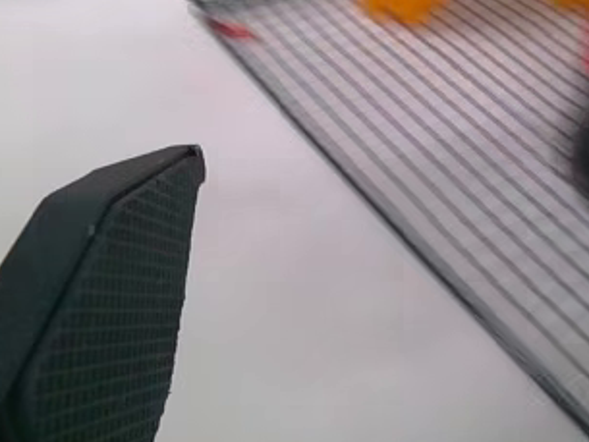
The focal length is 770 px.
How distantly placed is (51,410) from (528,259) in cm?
28.9

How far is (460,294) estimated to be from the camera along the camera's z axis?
12.34 inches

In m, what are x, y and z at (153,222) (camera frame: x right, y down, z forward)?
(-0.015, 0.000, 0.087)

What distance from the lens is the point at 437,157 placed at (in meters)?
0.376

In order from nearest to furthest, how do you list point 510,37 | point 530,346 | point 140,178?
point 140,178 → point 530,346 → point 510,37

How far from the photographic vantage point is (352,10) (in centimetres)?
47.9

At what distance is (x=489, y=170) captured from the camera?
36.9cm

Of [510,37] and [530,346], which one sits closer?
[530,346]

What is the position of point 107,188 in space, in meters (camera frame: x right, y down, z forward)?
(-0.019, -0.004, 0.081)

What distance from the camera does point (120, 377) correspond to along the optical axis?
3.07 inches

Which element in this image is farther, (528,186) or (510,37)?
(510,37)

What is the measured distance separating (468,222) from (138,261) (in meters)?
0.277

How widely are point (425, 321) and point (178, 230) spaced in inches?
8.72

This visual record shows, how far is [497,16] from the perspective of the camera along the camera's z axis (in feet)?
1.539

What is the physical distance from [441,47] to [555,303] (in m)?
0.197

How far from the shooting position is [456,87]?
16.55 inches

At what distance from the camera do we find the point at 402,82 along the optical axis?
16.66 inches

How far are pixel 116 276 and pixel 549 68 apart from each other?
0.406 metres

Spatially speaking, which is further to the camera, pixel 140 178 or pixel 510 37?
pixel 510 37

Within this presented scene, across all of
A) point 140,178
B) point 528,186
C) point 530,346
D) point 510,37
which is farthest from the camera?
point 510,37

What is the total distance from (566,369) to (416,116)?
16.4cm

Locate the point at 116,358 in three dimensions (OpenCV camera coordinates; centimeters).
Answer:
(-1.6, 1.3, 7.7)

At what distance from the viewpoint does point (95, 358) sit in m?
0.072
